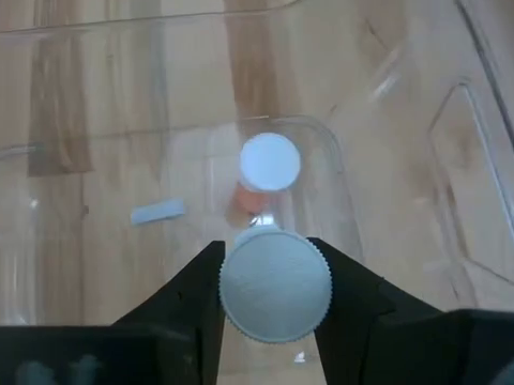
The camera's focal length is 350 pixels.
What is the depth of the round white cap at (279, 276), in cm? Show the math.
True size ≈ 2.4 cm
Opposite edges: (257, 339), (294, 234)
Size in the image = √((294 - 257)² + (339 - 234)²) = 111 px
Distance = focal length · true size / size in the image = 350 · 2.4 / 111 = 7.6 cm
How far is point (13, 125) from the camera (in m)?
0.222
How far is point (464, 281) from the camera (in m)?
0.215
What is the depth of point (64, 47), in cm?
23.7
